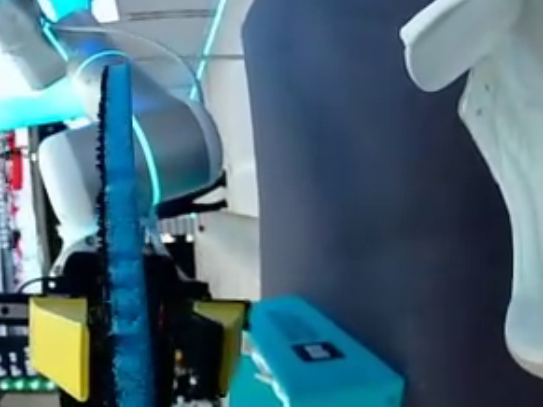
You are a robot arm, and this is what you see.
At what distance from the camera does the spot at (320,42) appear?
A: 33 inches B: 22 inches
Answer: B
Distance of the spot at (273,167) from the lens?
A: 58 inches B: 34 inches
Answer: B
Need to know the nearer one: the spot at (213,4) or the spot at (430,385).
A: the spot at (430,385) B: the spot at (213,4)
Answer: A
